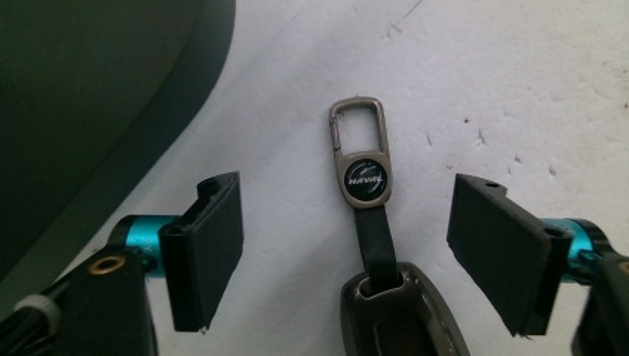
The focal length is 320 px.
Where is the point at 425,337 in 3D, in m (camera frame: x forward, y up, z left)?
(0.101, -0.051, -0.036)

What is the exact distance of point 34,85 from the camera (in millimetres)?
132

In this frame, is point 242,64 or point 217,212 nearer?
point 217,212

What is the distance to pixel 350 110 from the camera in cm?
12.6

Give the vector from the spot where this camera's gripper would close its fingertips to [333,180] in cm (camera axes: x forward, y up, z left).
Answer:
(1.2, 0.6, 0.3)

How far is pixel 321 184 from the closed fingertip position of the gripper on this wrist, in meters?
0.014

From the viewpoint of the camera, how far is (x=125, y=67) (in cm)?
13.0

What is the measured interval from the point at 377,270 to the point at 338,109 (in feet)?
0.199

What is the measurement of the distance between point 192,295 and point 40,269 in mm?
84

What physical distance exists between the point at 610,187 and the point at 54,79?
22.3 cm

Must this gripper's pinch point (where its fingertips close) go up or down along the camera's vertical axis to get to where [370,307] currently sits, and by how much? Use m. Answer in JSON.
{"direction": "down", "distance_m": 0.034}

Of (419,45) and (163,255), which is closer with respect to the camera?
(163,255)

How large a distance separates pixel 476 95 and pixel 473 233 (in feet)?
0.220

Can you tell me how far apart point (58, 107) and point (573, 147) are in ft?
0.671

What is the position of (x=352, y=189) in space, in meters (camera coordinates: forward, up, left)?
(0.117, -0.004, -0.014)

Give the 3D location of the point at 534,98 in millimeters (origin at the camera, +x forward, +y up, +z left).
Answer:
(123, 31, -86)

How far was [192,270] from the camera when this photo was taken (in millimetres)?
65

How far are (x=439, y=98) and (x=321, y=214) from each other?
0.065 m

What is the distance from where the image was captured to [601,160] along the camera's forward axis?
0.121m

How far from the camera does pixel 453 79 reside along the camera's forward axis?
12.5 cm

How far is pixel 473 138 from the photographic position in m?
0.123

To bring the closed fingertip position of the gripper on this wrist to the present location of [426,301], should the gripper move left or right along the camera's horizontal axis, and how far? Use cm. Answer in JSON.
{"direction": "right", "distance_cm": 2.7}

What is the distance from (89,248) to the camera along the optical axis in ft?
0.410

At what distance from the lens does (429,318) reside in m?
0.104
